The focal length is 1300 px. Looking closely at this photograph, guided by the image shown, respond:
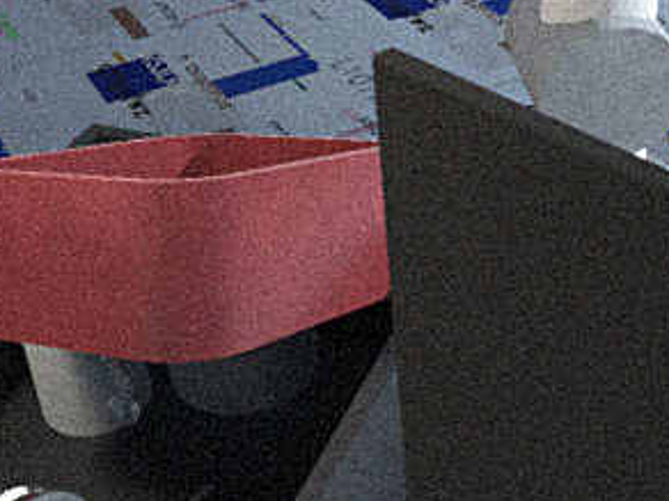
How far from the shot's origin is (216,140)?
33.79 inches

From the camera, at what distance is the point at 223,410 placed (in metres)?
0.85

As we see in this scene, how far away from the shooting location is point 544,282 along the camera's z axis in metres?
0.34

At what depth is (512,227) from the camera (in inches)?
13.53

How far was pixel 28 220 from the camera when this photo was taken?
0.67 meters

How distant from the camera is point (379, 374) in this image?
696mm

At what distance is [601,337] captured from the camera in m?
0.34
